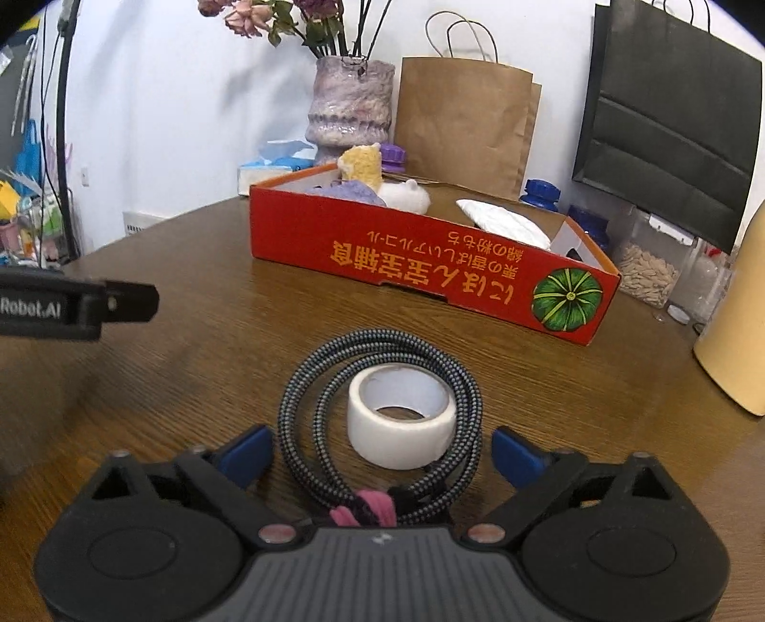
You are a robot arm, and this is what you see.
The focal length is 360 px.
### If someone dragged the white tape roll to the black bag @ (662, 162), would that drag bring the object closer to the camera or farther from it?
farther

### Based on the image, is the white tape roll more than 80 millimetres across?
no

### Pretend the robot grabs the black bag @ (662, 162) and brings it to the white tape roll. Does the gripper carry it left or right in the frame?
left

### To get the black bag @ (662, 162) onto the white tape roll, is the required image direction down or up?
down

